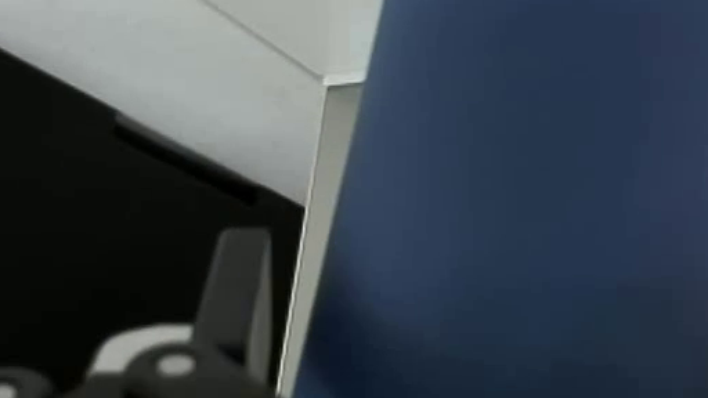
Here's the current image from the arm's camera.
Of the two, pixel [454, 54] and pixel [350, 79], the farther is pixel [350, 79].
Of the two, pixel [155, 227] and pixel [656, 354], the farther is pixel [155, 227].
Of the two, pixel [404, 245] and pixel [292, 180], the farther is pixel [292, 180].
